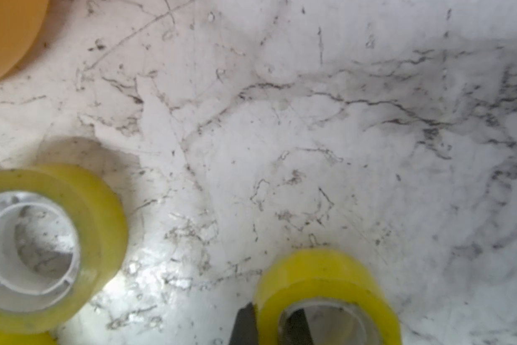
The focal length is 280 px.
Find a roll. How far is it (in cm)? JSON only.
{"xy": [33, 226], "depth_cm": 10.3}
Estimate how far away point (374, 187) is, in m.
0.107
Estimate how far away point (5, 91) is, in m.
0.099
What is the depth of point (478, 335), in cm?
11.2
